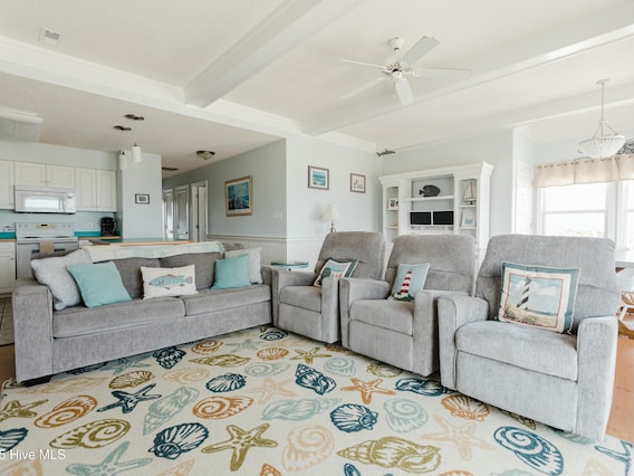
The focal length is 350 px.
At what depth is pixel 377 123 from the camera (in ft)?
17.0

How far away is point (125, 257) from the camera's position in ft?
10.5

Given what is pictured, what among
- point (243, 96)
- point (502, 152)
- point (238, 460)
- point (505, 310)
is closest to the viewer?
point (238, 460)

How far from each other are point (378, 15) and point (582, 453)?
2.95m

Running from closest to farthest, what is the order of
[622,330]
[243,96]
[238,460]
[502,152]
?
[238,460] → [622,330] → [243,96] → [502,152]

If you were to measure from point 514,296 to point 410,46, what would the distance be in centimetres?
226

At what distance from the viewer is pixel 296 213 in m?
5.18

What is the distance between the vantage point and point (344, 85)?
12.7 feet

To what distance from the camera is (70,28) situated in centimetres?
278

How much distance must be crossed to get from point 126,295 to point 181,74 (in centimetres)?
230

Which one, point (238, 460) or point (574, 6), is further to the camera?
point (574, 6)

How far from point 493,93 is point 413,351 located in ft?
10.9

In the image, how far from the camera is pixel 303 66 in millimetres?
3399

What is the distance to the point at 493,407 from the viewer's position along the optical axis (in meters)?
2.01

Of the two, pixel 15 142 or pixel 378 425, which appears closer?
pixel 378 425

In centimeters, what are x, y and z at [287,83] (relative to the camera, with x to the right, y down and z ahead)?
(-32, -169, 378)

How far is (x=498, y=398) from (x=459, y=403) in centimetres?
24

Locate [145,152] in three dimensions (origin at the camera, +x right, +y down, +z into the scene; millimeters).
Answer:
(-2896, -1447, 5913)

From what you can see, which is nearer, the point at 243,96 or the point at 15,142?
the point at 243,96

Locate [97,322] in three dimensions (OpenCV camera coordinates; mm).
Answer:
(-1565, 602, 2502)

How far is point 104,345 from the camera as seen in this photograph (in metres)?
2.54

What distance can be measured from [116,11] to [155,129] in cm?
208

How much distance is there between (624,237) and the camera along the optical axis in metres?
5.08
